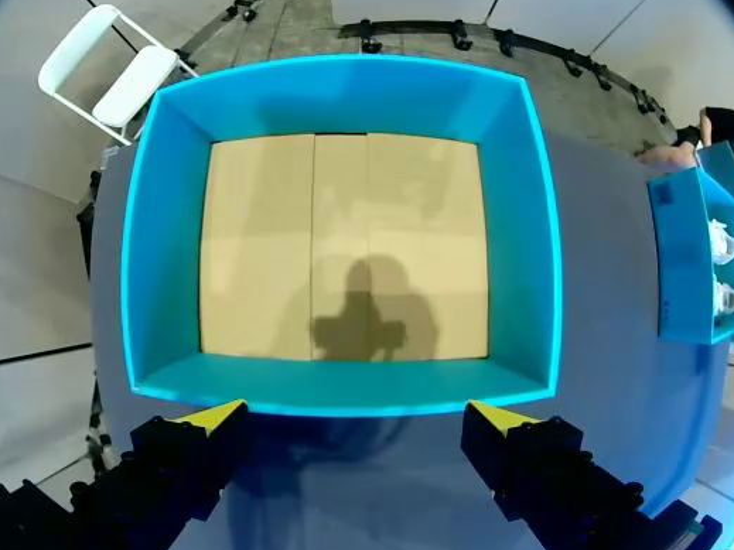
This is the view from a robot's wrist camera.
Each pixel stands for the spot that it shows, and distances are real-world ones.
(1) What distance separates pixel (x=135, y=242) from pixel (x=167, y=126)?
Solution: about 0.132 m
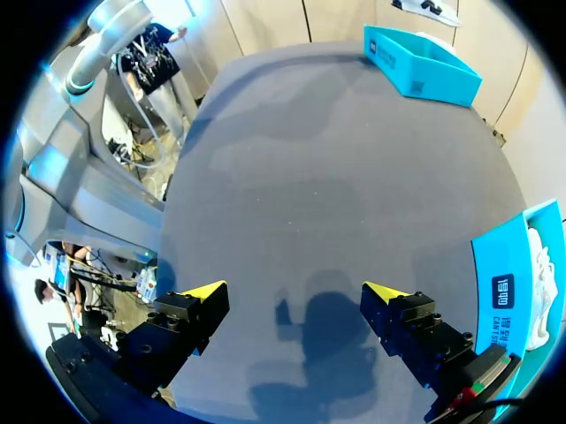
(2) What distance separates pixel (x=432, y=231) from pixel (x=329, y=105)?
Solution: about 0.360 m
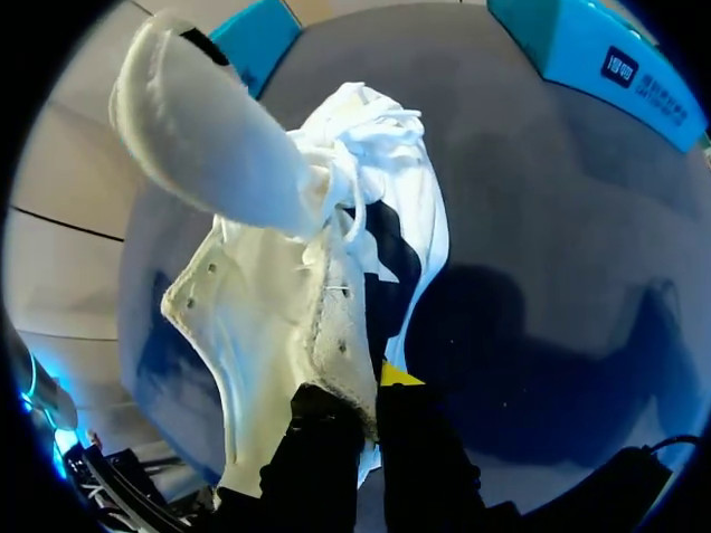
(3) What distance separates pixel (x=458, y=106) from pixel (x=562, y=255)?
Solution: about 0.164 m
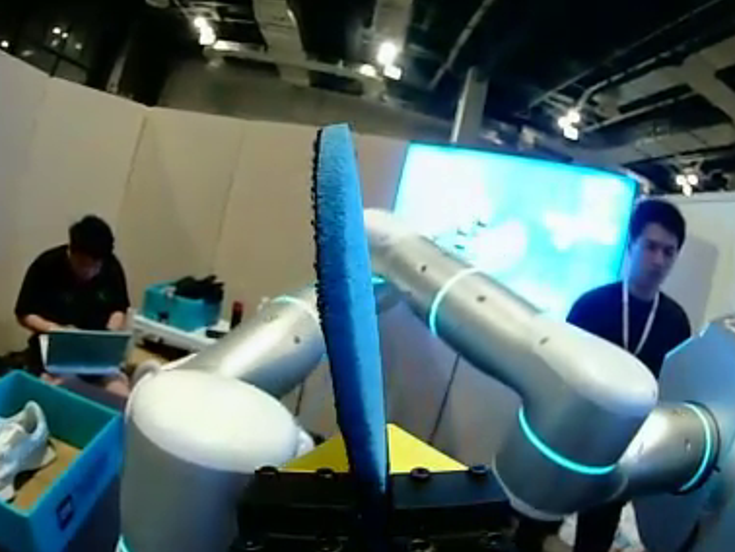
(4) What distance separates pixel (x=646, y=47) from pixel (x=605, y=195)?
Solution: about 3.998 m
